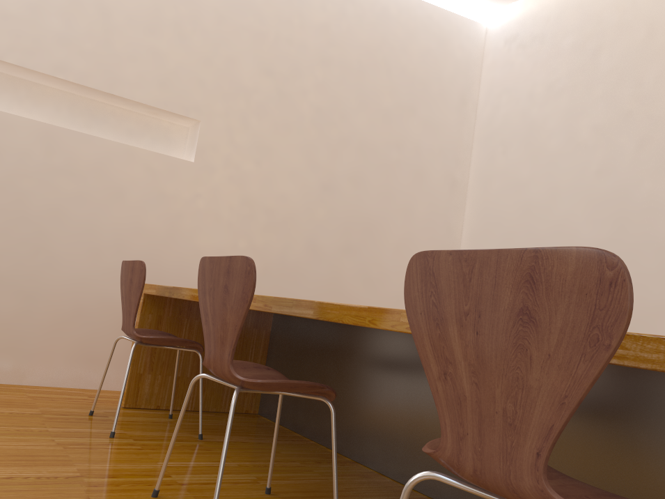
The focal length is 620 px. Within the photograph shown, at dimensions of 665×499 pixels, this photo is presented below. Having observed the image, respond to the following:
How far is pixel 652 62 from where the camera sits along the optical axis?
3.75 meters

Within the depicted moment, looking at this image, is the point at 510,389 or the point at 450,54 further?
the point at 450,54

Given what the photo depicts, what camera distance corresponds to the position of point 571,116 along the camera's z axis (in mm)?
4196

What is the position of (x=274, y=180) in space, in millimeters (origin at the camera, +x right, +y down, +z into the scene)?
(-381, -447, 4019)

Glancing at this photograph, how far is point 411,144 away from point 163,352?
2.48 m

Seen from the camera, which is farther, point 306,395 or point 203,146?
point 203,146

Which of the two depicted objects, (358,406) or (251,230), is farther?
(251,230)

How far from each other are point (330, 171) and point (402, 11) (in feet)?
4.58

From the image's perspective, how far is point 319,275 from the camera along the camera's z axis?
13.7 ft

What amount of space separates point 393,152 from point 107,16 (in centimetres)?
210

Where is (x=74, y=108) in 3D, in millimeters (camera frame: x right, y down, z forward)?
(-1501, -819, 3586)

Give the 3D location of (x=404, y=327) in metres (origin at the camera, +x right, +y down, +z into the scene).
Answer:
(0.15, 0.17, 1.31)

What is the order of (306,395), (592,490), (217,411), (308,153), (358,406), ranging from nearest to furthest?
(592,490) < (306,395) < (358,406) < (217,411) < (308,153)

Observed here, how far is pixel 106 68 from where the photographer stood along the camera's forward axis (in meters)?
3.48

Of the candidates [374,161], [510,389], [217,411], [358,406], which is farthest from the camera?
[374,161]

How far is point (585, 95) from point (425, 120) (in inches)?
45.1

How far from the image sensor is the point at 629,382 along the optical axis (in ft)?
5.35

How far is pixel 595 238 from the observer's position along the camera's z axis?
387 cm

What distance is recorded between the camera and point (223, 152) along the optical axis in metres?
3.84

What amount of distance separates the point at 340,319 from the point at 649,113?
3.05 meters

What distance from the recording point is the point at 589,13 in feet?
13.9

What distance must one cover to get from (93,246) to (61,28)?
120 centimetres

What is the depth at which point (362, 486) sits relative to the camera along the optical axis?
220 cm
